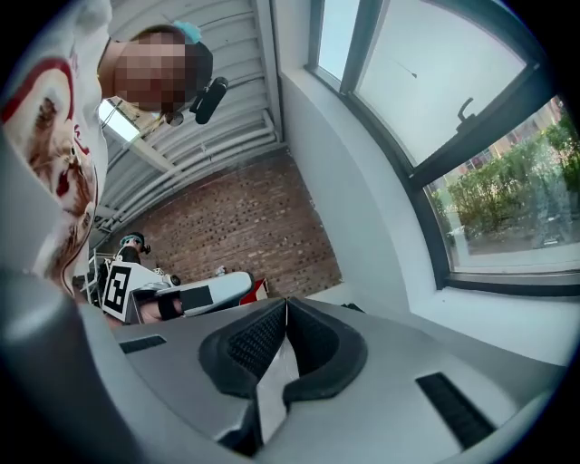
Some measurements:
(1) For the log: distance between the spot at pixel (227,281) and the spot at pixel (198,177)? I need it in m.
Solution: Straight-line distance, the spot at pixel (227,281) to the spot at pixel (198,177): 2.427 m.
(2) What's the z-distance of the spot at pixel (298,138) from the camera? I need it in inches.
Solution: The spot at pixel (298,138) sits 56.7 in from the camera.
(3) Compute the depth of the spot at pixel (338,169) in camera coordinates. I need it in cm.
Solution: The spot at pixel (338,169) appears at a camera distance of 89.3 cm.
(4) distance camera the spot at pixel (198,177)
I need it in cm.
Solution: From the lens, the spot at pixel (198,177) is about 192.7 cm away.
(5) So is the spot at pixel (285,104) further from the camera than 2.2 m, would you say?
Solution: no
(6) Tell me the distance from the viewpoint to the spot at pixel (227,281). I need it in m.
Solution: The distance between the lens and the spot at pixel (227,281) is 0.136 m.
